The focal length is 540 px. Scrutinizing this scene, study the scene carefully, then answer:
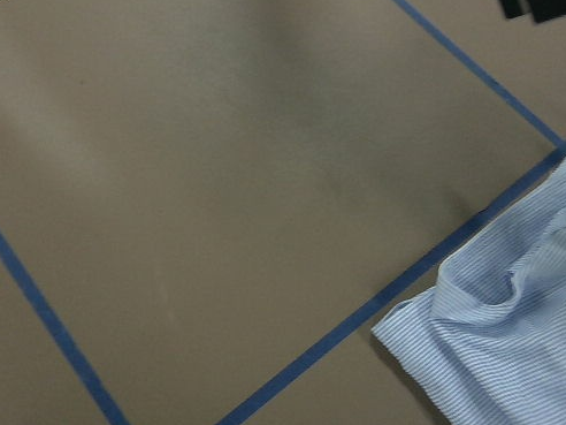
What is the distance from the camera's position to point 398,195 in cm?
41.5

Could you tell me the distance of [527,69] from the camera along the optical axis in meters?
0.472

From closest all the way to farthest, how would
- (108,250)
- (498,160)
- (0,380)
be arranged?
1. (0,380)
2. (108,250)
3. (498,160)

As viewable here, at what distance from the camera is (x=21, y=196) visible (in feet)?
1.313

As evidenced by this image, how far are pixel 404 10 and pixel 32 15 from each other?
0.326 metres

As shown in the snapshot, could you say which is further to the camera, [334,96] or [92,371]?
[334,96]

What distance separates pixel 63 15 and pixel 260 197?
0.241 m

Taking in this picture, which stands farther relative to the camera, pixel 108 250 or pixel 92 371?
pixel 108 250

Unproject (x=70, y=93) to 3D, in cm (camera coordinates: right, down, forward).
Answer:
(-17.1, -9.5, 44.0)

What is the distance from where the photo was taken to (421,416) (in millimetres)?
348

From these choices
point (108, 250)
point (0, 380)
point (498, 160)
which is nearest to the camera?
point (0, 380)

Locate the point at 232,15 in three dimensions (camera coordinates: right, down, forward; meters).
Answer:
(-0.044, -0.173, 0.481)

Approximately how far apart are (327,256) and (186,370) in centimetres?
12.7

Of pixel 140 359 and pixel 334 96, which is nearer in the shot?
pixel 140 359

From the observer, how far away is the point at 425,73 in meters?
0.465

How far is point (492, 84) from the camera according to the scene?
464 millimetres

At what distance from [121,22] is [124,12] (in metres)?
0.012

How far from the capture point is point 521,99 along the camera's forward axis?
1.503 ft

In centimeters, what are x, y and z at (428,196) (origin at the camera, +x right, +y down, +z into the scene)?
(11.3, -1.2, 41.5)

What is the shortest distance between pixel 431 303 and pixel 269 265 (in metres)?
0.118

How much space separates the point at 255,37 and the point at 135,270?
228 millimetres

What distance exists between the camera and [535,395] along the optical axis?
1.145ft

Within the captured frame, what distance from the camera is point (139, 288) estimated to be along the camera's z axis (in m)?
0.375
